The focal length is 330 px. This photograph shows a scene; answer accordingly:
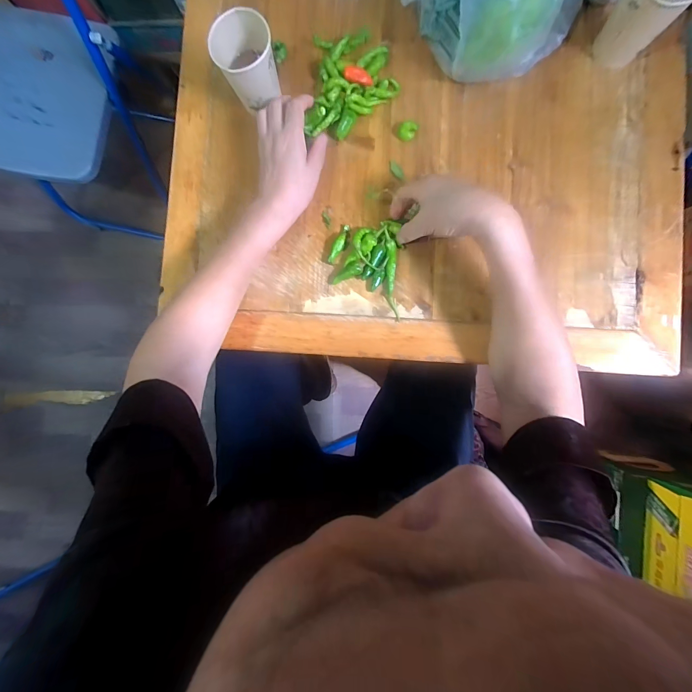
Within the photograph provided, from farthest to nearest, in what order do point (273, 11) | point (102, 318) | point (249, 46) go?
point (102, 318) → point (273, 11) → point (249, 46)

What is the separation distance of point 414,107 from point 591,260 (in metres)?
0.308

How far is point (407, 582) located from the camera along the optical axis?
7.7 centimetres

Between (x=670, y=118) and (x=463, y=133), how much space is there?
254 millimetres

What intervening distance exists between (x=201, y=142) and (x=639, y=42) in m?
0.560

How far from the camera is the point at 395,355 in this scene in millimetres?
429

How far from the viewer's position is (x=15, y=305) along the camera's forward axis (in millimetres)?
1143

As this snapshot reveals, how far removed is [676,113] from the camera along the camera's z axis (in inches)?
16.26

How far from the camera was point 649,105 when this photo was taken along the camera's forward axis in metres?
0.417

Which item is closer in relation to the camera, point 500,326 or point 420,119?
point 500,326

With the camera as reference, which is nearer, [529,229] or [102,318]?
[529,229]

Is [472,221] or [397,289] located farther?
[397,289]

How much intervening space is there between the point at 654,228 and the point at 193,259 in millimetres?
600

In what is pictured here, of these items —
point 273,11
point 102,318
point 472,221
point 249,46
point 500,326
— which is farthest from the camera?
point 102,318

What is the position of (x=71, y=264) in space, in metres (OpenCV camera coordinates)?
(-0.966, -0.288, 1.152)

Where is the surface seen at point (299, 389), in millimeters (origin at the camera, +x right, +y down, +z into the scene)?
(-87, 82, 610)

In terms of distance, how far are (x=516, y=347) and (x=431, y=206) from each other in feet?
0.589

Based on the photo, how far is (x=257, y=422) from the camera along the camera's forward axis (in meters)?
0.563

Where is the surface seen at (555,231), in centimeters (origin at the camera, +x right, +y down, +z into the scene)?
(26.6, -14.6, 41.5)

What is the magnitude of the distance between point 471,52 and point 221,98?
332mm

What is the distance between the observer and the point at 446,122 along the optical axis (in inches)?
17.20

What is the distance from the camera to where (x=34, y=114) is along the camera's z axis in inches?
29.37

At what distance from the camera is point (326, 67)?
1.422ft
